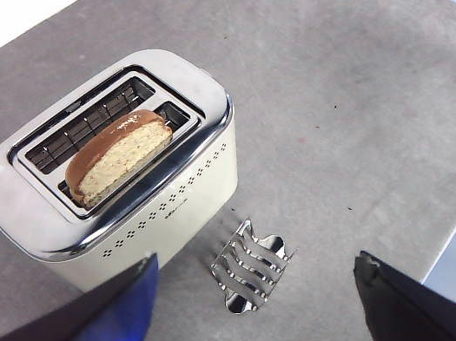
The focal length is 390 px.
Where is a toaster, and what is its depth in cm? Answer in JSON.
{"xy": [161, 206], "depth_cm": 39.4}
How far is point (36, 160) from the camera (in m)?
0.393
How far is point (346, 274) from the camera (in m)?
0.512
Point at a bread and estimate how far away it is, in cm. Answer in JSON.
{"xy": [126, 144], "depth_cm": 34.3}
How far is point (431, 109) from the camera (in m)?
0.645
